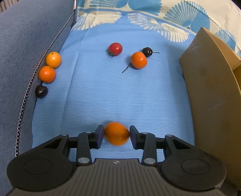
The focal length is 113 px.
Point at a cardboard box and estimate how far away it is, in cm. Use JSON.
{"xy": [210, 93], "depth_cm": 16.8}
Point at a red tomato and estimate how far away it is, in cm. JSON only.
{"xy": [115, 48], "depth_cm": 24.0}
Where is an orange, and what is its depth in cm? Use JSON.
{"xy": [116, 134], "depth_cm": 13.8}
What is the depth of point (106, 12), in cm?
34.6
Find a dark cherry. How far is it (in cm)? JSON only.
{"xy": [41, 91], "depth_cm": 19.0}
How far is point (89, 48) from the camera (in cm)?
25.6
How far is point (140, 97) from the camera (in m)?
0.223
